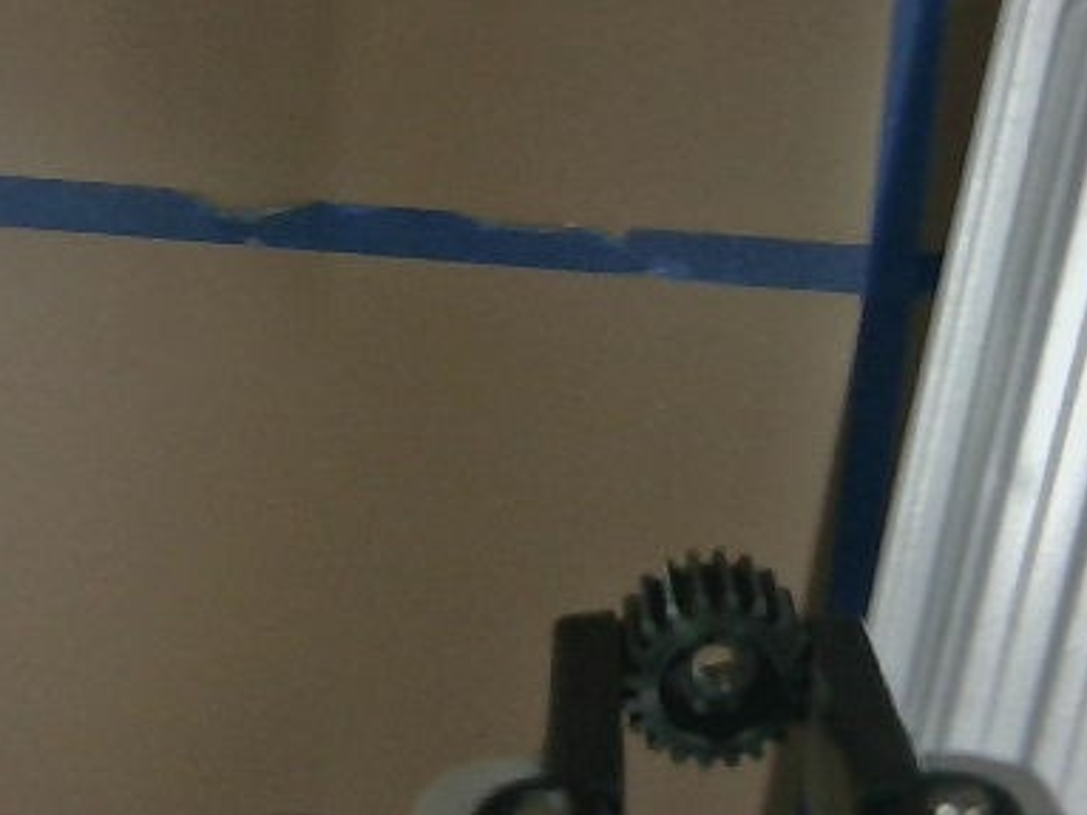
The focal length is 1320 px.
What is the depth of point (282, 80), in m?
0.244
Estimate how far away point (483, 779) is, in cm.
11.6
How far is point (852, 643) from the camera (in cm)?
14.3
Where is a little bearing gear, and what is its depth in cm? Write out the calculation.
Pixel: (716, 640)
Opposite edges: (710, 558), (723, 762)
Size in pixels = sqrt((723 - 710)^2 + (762 - 558)^2) = 204 px
Physical size: about 2.2 cm
Distance = focal length * physical size / size in pixels = 1320 * 2.2 / 204 = 14.2 cm
